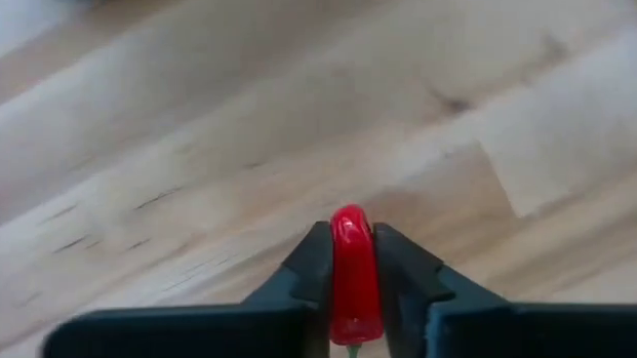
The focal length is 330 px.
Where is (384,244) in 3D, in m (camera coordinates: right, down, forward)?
(0.018, 0.018, 0.090)

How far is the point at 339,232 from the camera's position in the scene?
0.327 feet

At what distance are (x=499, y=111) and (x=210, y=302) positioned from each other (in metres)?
0.132

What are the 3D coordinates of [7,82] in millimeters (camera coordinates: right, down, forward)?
(-127, -39, 138)

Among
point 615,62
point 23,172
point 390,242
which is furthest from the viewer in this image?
point 23,172

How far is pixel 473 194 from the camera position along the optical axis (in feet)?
0.392

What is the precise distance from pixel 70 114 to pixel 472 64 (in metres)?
0.157

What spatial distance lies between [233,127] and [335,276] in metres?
0.070

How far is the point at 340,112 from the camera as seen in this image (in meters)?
0.124

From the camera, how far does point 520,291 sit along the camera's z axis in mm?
120

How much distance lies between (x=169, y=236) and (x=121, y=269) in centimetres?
2.6

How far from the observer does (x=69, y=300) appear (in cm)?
14.1

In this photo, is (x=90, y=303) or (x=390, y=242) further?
(x=90, y=303)

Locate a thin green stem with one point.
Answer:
[353,353]

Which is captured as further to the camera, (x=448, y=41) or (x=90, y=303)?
(x=90, y=303)

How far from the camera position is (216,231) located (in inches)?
5.19

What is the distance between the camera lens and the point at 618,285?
0.115 m

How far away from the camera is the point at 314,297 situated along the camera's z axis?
0.198ft
